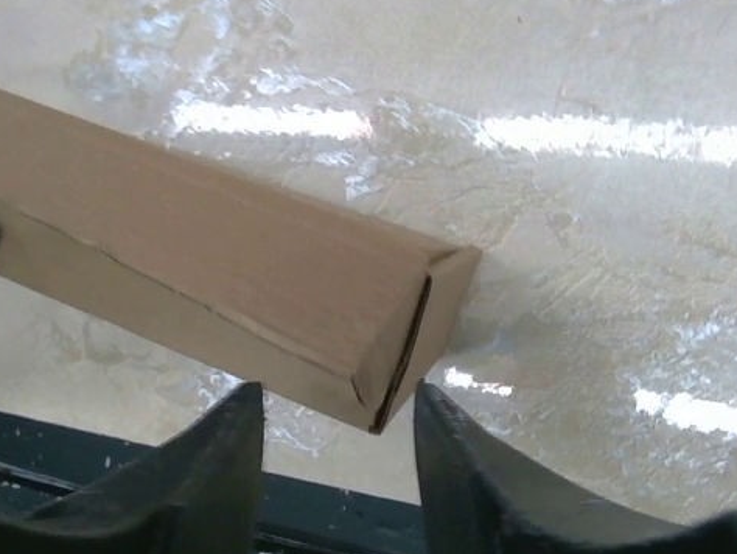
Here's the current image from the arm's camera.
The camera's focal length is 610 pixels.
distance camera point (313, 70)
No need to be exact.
approximately 27 cm
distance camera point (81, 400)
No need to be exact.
approximately 32 cm
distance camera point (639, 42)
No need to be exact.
approximately 24 cm
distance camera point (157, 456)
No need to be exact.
approximately 9 cm
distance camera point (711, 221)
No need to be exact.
approximately 23 cm
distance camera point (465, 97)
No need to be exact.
approximately 26 cm
